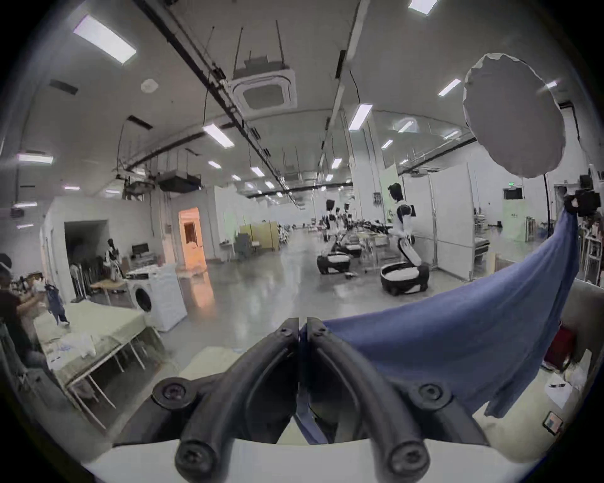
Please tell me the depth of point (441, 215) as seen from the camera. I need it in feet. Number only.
8.2
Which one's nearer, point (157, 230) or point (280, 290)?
point (280, 290)
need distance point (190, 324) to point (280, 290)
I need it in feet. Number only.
5.6
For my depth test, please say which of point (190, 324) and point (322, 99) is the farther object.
point (322, 99)
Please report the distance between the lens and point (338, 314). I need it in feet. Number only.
6.9
